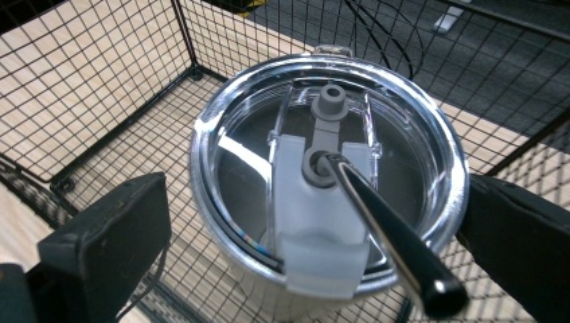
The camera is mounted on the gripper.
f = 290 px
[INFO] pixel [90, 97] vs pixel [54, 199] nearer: Pixel [54, 199]
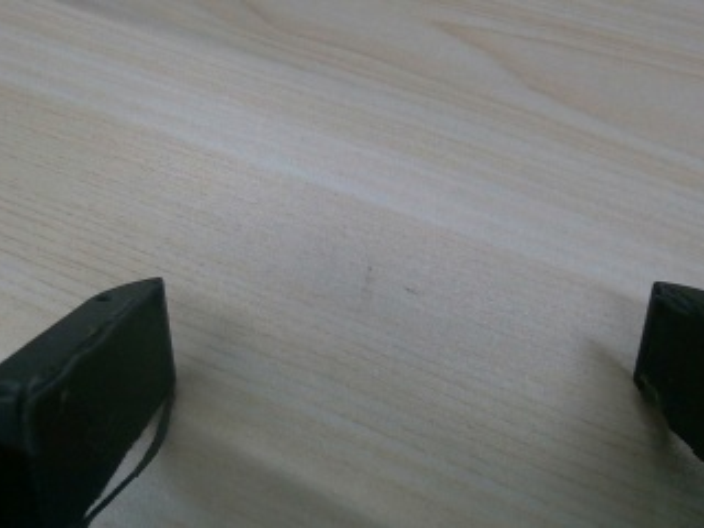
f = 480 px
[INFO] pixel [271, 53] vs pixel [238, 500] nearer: Pixel [238, 500]
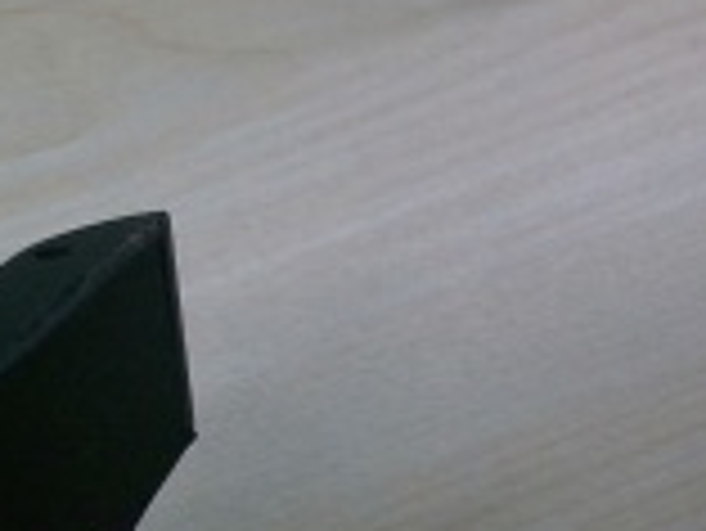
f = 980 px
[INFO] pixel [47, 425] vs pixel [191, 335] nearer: Pixel [47, 425]
